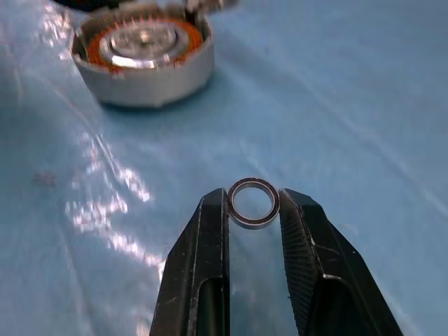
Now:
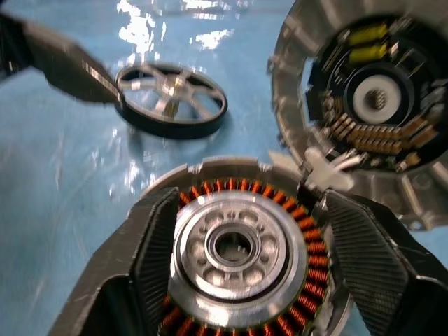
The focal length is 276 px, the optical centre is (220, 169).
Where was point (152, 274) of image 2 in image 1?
on the gripper
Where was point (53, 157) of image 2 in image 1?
out of view
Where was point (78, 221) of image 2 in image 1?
[30, 69]
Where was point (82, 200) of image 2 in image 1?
[30, 58]
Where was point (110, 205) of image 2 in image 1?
[53, 56]
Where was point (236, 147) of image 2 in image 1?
hidden
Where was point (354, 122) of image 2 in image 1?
out of view
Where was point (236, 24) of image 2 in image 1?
out of view
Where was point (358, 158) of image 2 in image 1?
out of view
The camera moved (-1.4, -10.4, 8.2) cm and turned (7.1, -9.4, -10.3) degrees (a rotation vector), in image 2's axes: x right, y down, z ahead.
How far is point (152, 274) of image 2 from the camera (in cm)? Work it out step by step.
Same point in image 1: it moves with the camera, so can't triangulate
Depth ≈ 7.0 cm
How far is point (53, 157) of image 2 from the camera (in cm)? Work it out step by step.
Same point in image 1: out of view, so can't triangulate
Depth ≈ 19.9 cm
